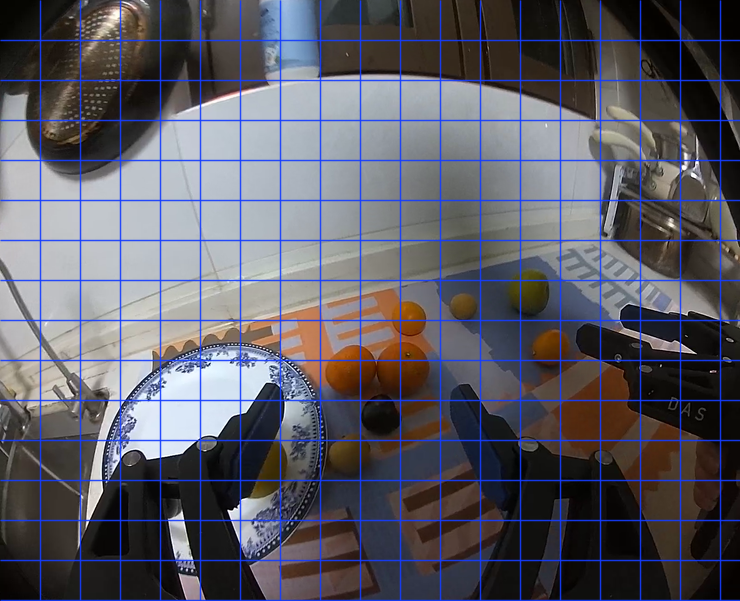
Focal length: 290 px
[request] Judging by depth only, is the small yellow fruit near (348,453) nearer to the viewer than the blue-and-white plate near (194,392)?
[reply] Yep
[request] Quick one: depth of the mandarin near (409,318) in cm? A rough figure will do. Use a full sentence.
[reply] The camera sees the mandarin near (409,318) at a depth of 26 centimetres.
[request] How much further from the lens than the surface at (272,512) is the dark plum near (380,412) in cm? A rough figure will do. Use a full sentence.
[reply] Measured from the camera, the dark plum near (380,412) sits behind the surface at (272,512) by 5 centimetres.
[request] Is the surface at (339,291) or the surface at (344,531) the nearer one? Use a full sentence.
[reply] Measured from the camera, the closer of the surface at (339,291) and the surface at (344,531) is the surface at (344,531).
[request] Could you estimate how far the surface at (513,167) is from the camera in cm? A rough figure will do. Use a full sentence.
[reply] The camera is separated from the surface at (513,167) by 32 centimetres.
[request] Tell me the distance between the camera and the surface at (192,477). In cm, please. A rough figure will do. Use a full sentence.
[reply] In this image, the depth of the surface at (192,477) is roughly 6 centimetres.
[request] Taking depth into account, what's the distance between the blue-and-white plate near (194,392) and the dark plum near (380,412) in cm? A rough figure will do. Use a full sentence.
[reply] The real-world distance between the blue-and-white plate near (194,392) and the dark plum near (380,412) is approximately 17 centimetres.
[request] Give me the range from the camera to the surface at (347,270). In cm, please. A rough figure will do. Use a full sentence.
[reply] As far as I can tell, the surface at (347,270) is 32 centimetres from the camera.
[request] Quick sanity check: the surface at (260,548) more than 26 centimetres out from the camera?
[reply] Nope
